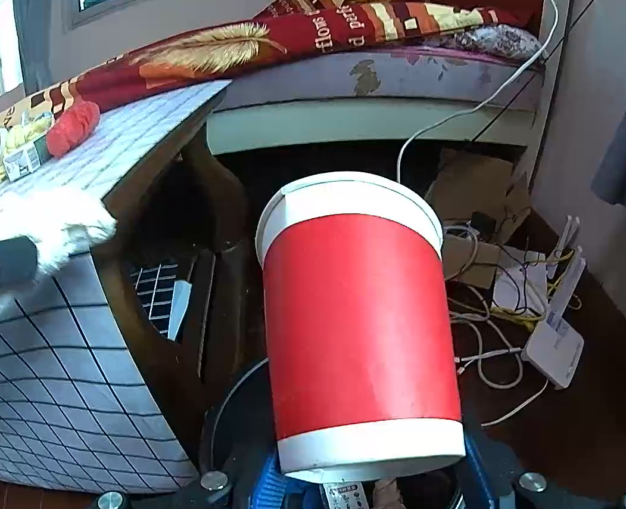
Query: Which is the far one, point (150, 399) or point (515, 330)?
Result: point (515, 330)
Query: Check which of point (447, 56) and point (106, 235) is farther from the camera.
Result: point (447, 56)
Query: How far away from the viewer does point (282, 9) sit?
Result: about 1.445 m
